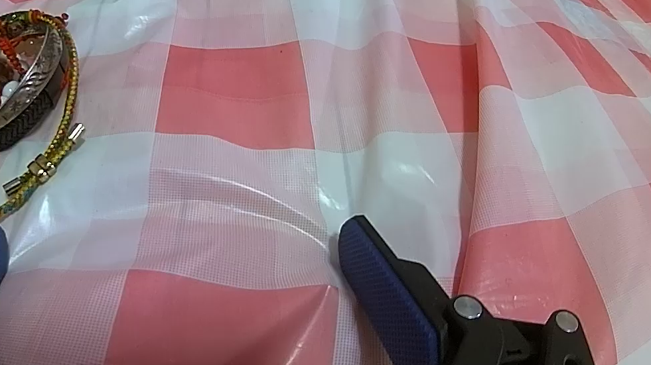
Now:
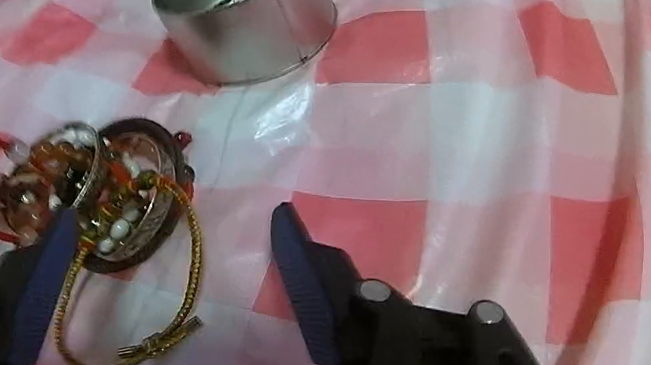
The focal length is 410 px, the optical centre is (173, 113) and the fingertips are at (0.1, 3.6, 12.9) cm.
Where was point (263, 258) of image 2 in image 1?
[149, 91]
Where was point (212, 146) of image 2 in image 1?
[84, 21]
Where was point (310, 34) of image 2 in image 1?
out of view
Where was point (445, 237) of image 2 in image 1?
[322, 65]
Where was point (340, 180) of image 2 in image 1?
[213, 36]
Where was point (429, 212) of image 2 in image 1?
[302, 48]
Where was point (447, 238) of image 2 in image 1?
[324, 66]
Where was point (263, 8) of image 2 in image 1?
out of view
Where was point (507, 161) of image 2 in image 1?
[363, 20]
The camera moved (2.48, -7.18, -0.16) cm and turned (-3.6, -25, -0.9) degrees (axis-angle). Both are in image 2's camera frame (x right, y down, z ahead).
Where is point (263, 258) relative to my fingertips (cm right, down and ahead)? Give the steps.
Match in image 1: (149, 91)
Lens distortion: small
Without the rotation = (149, 91) rotated by (3.6, 25, 0.9) degrees = (337, 63)
Disparity in y = 63 − 258 = -195 px
Pixels from centre = 63 − 113 = -50 px
Depth = (focal length × move down − pixels from centre × move ahead) / disparity = (410 × (-7.18) − (-50) × (-0.16)) / (-195) = (-2943.8 − 8) / (-195) = -2951.8 / (-195) = 15.1 cm
Right of the camera ≈ 3.6 cm
Down from the camera ≈ 5.7 cm
From the fingertips = (right, down, depth) − fingertips = (3.6, 5.7, 15.1) − (0.1, 3.6, 12.9) = (3.5, 2.1, 2.2) cm
Would the fingertips close on that exact spot? no
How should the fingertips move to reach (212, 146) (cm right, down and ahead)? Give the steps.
Match in image 1: (84, 21)
Lens distortion: small
Without the rotation = (84, 21) rotated by (3.6, 25, 0.9) degrees = (268, -7)
Disparity in y = -7 − 146 = -153 px
Pixels from centre = -7 − 113 = -120 px
Depth = (focal length × move down − pixels from centre × move ahead) / disparity = (410 × (-7.18) − (-120) × (-0.16)) / (-153) = (-2943.8 − 19.2) / (-153) = -2963 / (-153) = 19.4 cm
Right of the camera = (x − centre x) × depth / focal length = (212 − 173) × 19.4 / 410 = 1.8 cm
Down from the camera = (y − centre y) × depth / focal length = (146 − 113) × 19.4 / 410 = 1.6 cm
From the fingertips = (right, down, depth) − fingertips = (1.8, 1.6, 19.4) − (0.1, 3.6, 12.9) = (1.7, -2.0, 6.5) cm
Would the fingertips close on that exact spot? no
